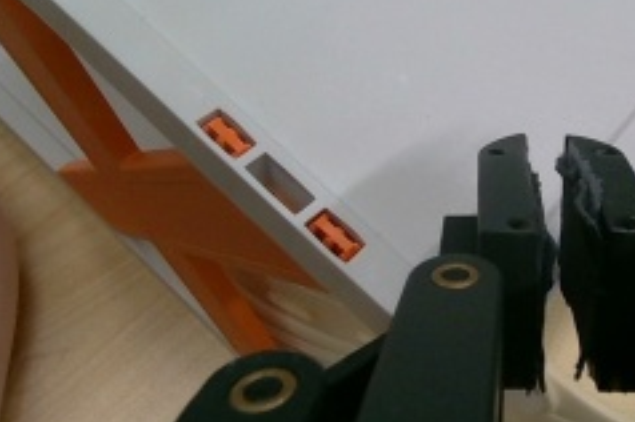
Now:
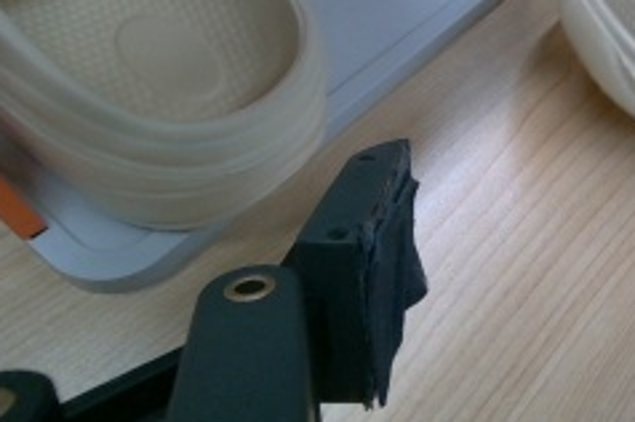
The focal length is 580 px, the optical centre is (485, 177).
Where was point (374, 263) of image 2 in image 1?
on the gripper
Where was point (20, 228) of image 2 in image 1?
hidden
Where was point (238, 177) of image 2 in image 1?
hidden
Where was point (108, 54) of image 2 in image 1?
hidden
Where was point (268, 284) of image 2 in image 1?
on the gripper
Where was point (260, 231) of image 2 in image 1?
hidden
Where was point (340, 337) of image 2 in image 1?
on the gripper
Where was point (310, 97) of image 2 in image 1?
hidden
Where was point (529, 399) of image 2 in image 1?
out of view
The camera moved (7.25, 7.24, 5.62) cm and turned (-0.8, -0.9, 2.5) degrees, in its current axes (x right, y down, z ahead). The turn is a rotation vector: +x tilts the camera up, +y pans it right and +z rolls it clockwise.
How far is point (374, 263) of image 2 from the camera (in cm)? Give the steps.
Match in image 1: it moves with the camera, so can't triangulate
Depth by eye: about 7.9 cm
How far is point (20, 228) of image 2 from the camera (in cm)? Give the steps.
Match in image 1: hidden, so can't triangulate
Depth by eye: about 16.9 cm
